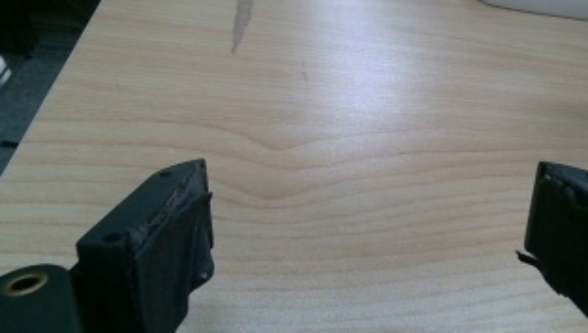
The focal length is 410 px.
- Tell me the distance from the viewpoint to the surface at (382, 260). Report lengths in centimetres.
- It's roughly 14.7 centimetres from the lens.
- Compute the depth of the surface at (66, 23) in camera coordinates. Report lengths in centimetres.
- Roughly 106.9 centimetres from the viewpoint.
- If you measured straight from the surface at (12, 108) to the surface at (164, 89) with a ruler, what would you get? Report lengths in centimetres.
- approx 95.1 centimetres
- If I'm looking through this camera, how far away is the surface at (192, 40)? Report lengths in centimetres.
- 22.9 centimetres or so.
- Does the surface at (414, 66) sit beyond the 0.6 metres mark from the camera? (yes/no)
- No
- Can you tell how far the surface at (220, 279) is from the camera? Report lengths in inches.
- 5.3 inches.
